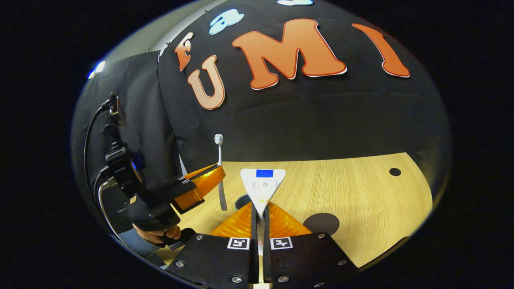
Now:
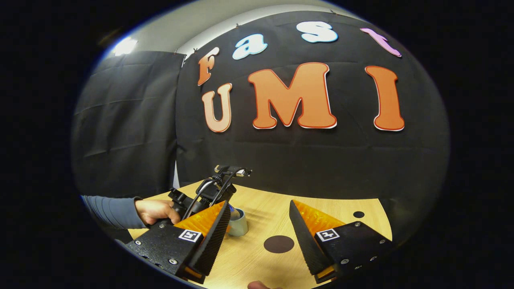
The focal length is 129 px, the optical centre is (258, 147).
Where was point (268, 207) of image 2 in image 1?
[292, 181]
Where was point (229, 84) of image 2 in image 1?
[213, 56]
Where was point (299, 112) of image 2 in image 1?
[301, 62]
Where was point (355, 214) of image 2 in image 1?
[391, 172]
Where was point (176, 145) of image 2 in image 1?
[174, 137]
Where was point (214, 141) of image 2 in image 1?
[213, 119]
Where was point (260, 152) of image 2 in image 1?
[269, 117]
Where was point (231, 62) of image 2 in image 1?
[208, 38]
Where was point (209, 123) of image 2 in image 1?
[201, 102]
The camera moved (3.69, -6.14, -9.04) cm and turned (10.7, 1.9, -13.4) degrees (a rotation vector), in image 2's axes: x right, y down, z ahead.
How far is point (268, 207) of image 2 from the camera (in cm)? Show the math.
Match in image 1: (292, 181)
Lens distortion: too large to triangulate
Depth by eye: about 54.0 cm
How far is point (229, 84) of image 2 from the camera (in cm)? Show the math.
Match in image 1: (213, 56)
Lens distortion: too large to triangulate
Depth by eye: about 65.5 cm
